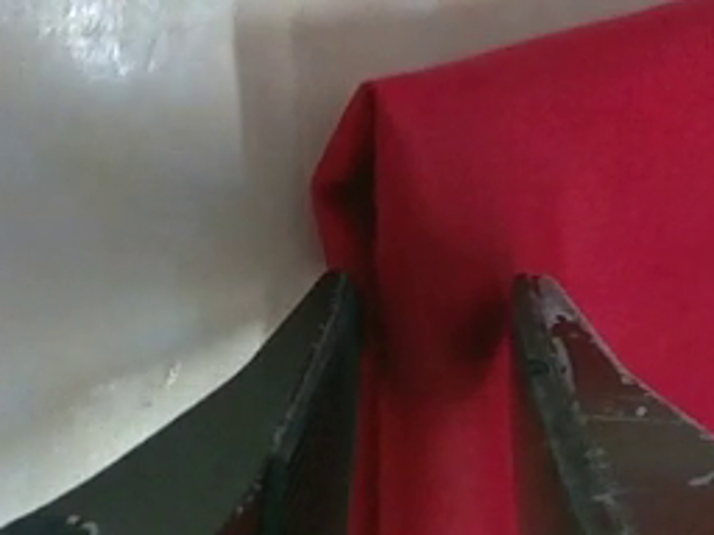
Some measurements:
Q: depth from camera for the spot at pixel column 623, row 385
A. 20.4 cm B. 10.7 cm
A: B
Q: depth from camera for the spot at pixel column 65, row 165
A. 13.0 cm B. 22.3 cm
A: A
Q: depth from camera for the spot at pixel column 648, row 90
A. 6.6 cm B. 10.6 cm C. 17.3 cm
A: C
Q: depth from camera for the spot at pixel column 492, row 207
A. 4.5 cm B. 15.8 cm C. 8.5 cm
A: B
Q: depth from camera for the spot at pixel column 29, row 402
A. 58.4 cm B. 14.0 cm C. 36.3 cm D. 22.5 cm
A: B
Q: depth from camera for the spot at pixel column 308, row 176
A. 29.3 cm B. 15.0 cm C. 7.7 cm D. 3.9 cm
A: B
